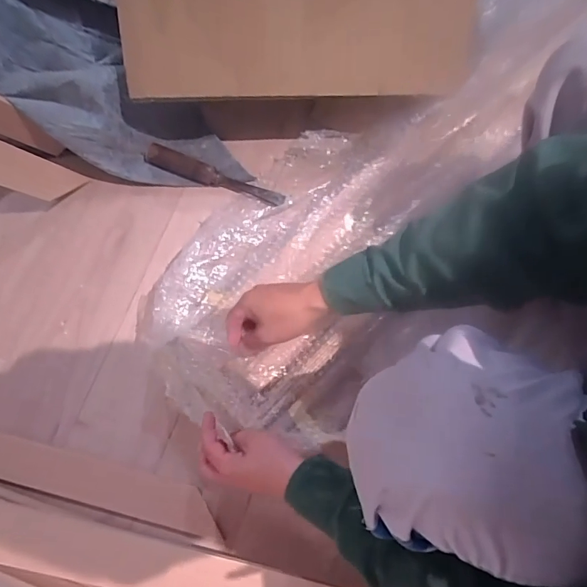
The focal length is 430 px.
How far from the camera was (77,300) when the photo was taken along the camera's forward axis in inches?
26.46

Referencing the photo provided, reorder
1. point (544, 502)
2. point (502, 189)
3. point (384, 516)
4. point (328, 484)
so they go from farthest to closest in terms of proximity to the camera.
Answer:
point (328, 484) > point (502, 189) > point (384, 516) > point (544, 502)

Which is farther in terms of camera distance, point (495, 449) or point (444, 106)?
point (444, 106)

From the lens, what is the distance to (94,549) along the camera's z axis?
18.89 inches

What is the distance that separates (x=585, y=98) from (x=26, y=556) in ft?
2.30

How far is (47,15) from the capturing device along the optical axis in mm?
729

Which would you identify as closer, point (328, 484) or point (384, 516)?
point (384, 516)

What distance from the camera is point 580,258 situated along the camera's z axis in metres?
0.31

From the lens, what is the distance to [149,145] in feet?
2.28

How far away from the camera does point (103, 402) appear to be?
0.65 metres

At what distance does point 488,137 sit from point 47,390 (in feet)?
2.47

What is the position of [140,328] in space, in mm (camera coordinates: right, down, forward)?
(-240, 56, 669)

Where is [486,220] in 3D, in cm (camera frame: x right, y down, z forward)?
(16.1, -6.1, 35.4)

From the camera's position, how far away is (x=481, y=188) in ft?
1.23

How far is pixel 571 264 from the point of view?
32.1 cm

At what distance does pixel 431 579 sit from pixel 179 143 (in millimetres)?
677

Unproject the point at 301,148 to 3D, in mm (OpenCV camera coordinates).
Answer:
(14, -236, 694)

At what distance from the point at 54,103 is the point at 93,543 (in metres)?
0.59

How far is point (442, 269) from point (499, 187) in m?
0.08

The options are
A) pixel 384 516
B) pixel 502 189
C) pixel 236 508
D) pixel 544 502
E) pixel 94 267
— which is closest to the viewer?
pixel 544 502

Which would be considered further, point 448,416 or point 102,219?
point 102,219

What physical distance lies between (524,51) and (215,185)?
0.51 meters

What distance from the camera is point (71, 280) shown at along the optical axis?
67.5 centimetres
